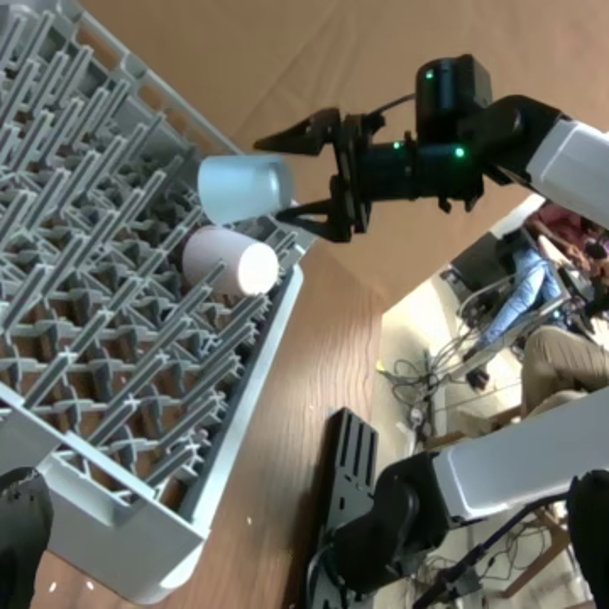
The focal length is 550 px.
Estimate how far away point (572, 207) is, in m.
0.422
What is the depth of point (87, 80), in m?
0.670
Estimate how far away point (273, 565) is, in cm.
49.1
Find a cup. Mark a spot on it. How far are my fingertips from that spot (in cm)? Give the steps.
Where the fingertips would meet: pixel (308, 499), depth: about 9.5 cm
Cup: pixel (244, 183), depth: about 56.0 cm
Ahead = object depth - fingertip depth = 56.0 - 9.5 = 46.5 cm
Right of the fingertips: about -7.0 cm
Down from the fingertips: about -15.8 cm
Total distance = sqrt(ahead^2 + right^2 + down^2) = sqrt(46.5^2 + (-7.0)^2 + (-15.8)^2) = 49.6 cm
